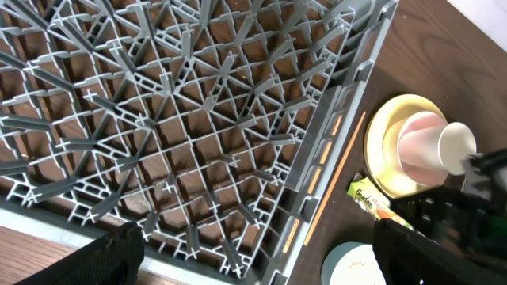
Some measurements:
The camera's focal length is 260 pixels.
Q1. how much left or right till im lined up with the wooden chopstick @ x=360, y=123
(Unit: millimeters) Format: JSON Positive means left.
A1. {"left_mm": -175}

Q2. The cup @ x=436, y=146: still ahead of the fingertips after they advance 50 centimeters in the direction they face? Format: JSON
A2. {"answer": false}

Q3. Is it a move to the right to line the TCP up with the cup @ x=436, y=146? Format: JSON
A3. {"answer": true}

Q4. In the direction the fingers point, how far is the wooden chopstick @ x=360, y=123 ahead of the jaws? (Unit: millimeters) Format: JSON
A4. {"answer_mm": 330}

